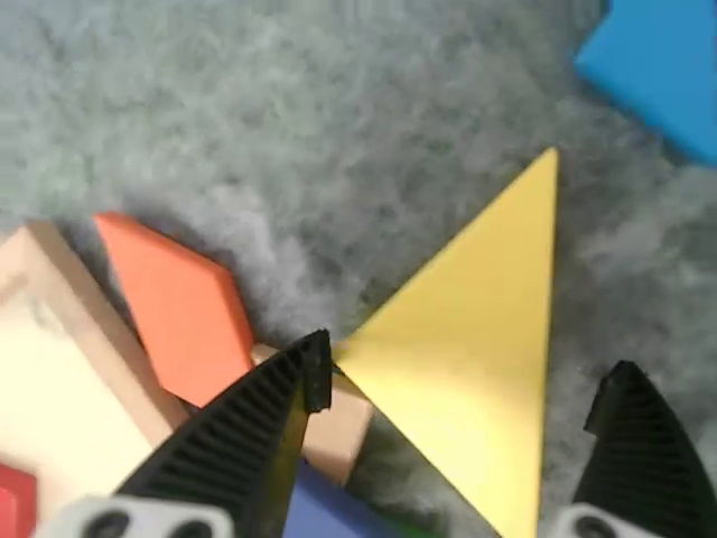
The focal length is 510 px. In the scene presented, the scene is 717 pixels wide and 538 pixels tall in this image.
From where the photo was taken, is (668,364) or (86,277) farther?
(86,277)

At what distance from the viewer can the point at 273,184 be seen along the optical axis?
0.128 meters

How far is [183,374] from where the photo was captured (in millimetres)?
138

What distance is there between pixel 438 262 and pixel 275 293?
0.153 feet

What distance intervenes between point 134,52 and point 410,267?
3.48 inches

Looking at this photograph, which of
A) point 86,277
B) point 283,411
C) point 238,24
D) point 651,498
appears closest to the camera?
point 651,498

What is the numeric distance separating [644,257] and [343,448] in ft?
0.278

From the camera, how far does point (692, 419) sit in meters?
0.114

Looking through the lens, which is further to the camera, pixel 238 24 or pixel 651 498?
pixel 238 24

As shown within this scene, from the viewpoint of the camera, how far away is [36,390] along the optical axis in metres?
0.159

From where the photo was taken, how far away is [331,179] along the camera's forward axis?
123 mm

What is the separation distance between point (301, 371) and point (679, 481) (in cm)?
7.0

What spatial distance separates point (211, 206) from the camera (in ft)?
0.439

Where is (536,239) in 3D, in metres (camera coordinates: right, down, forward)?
(0.037, -0.005, 0.104)

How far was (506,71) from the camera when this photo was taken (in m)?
0.108

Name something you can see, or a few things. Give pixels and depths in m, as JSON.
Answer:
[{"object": "yellow triangle", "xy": [477, 325], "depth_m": 0.111}]

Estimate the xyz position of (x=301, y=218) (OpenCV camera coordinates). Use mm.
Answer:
(-13, -11, 128)

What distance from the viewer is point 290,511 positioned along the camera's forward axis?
131mm
